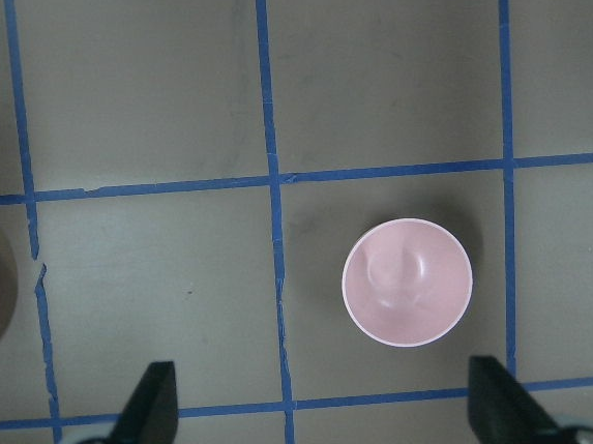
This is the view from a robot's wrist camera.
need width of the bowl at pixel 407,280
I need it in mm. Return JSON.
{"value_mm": 117}
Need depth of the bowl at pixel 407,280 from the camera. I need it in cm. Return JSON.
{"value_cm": 48.0}
